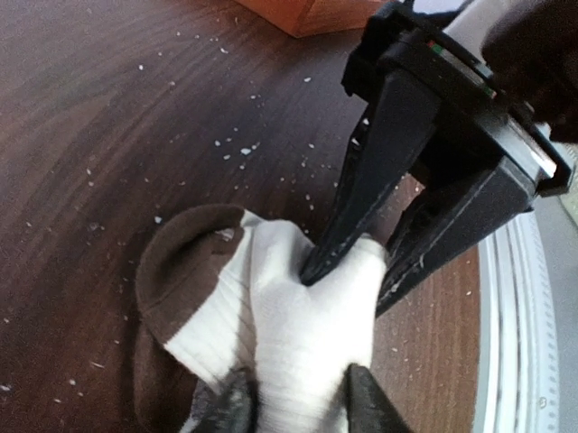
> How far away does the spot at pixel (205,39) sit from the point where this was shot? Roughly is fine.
That's 19 cm.
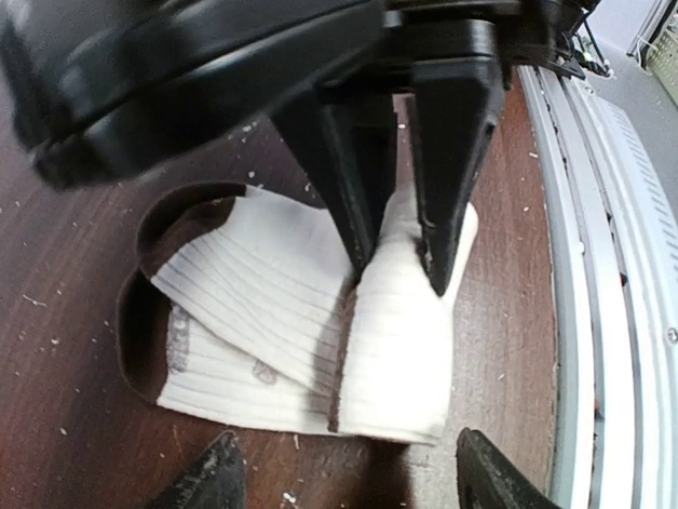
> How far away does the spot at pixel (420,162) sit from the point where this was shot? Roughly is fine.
That's 9 cm.
